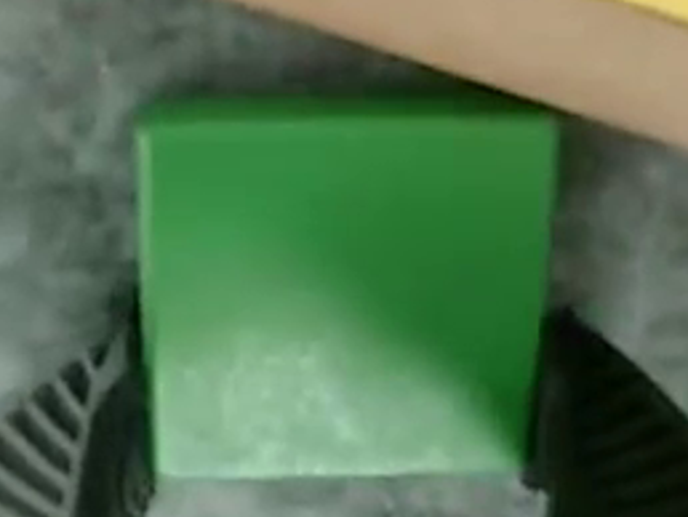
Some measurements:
Between the surface at (110, 305) and the green square near (340, 267), what's the distance?
2.5 centimetres.
Between the surface at (641, 94) and the surface at (180, 326), what's the distance?
4.4 centimetres.
Between the surface at (38, 286) and the surface at (668, 486), what's the distance?
5.9 centimetres.
Between the surface at (641, 54) and the surface at (564, 30), what's the distance?
0.7 centimetres.
